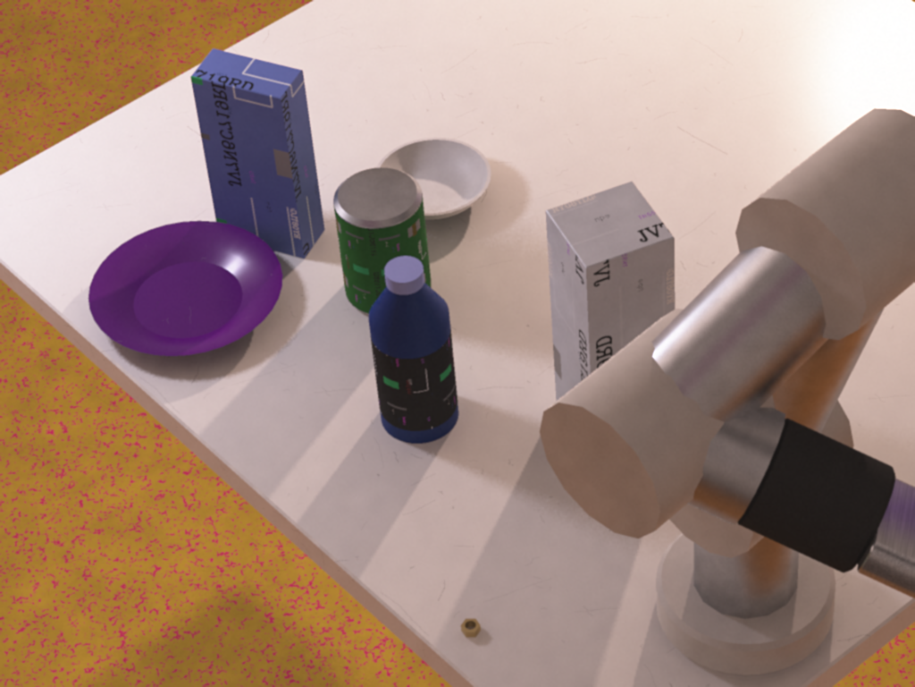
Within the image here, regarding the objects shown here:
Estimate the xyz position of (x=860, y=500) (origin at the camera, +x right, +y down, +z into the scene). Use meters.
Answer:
(0.248, 0.097, 1.586)

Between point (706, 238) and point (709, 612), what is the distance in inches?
17.44

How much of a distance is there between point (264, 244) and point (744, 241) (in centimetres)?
73.3

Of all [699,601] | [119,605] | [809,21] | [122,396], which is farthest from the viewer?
[122,396]

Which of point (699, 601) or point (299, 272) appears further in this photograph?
point (299, 272)

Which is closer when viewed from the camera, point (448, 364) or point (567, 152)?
point (448, 364)

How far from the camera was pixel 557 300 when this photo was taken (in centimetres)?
200.1

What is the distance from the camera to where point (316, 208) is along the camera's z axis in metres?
2.239

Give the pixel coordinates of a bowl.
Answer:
(442, 173)

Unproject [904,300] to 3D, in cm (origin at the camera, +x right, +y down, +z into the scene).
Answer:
(37.5, -3.6, 215.9)

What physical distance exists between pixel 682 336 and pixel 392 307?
45.0 cm

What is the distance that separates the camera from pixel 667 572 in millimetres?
1922

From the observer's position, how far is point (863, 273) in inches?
59.85

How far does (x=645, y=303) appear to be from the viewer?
76.97 inches

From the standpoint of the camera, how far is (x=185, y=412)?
2.121 metres

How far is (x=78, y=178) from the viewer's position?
2.339 metres

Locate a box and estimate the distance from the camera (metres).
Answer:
[259, 149], 2.169 metres

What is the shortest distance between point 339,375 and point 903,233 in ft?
2.326

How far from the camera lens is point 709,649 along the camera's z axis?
6.170 ft
